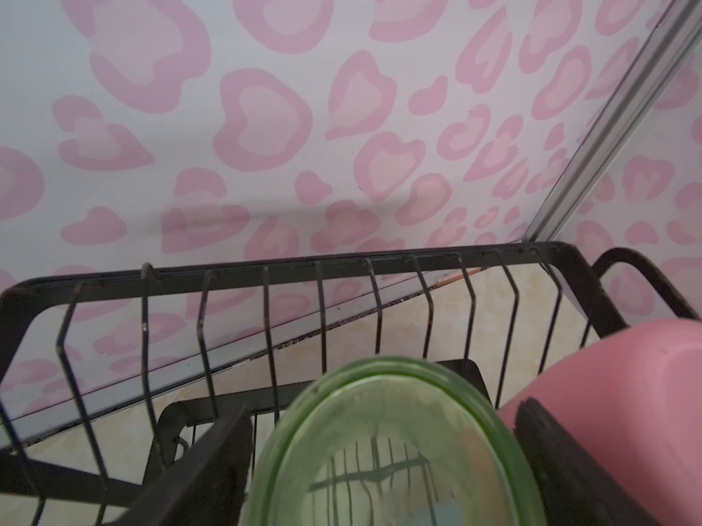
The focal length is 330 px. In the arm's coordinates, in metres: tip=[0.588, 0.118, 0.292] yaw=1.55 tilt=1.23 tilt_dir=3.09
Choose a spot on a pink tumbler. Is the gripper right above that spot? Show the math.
Pink tumbler: at (679, 411)
Where the gripper would land: (382, 420)
Offset right in the picture ≈ 0.069 m
Offset up in the picture ≈ -0.003 m
Picture right, in the arm's axes = (cos(yaw), sin(yaw)) = (cos(1.55), sin(1.55)) = (0.021, 1.000)
Picture up, in the arm's axes = (-sin(yaw), cos(yaw)) = (-1.000, 0.021)
Move = offset right × picture right + offset up × picture up = 0.069 × (0.021, 1.000) + (-0.003) × (-1.000, 0.021) = (0.004, 0.069) m
Target = tip + move = (0.588, 0.118) + (0.004, 0.069) = (0.592, 0.187) m
Length of the move = √(0.004² + 0.069²) = 0.069 m
Lined up (within 0.02 m)? 0.069 ≥ 0.02, so no
